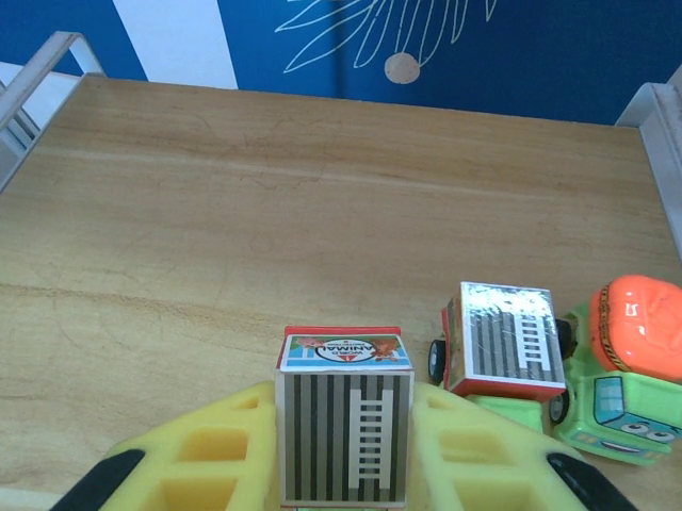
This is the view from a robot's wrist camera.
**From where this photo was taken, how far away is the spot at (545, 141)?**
7.9 inches or so.

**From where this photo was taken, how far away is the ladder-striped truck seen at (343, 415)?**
3.0 inches or so.

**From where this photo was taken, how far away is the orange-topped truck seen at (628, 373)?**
4.4 inches or so.

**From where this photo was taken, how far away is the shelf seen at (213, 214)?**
7.0 inches or so.

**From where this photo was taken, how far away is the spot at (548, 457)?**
2.4 inches or so.

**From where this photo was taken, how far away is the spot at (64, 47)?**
7.9 inches or so.

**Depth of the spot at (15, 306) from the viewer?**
Around 6.1 inches.

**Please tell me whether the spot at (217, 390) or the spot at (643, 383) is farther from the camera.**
The spot at (217, 390) is the more distant one.

